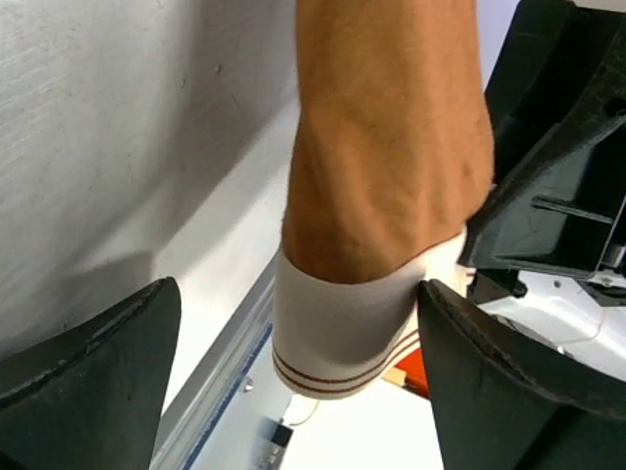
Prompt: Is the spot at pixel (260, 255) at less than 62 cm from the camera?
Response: yes

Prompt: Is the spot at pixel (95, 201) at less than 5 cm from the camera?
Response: no

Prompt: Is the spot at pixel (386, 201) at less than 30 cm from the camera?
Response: yes

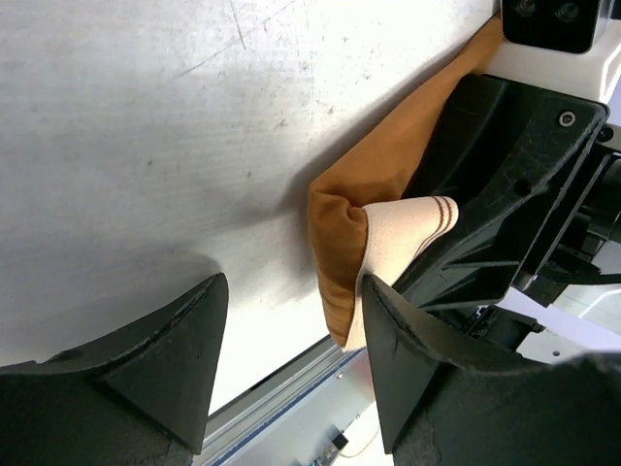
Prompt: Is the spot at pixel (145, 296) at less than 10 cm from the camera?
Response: no

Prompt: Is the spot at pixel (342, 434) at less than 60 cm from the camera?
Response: no

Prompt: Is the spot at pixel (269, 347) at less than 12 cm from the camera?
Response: no

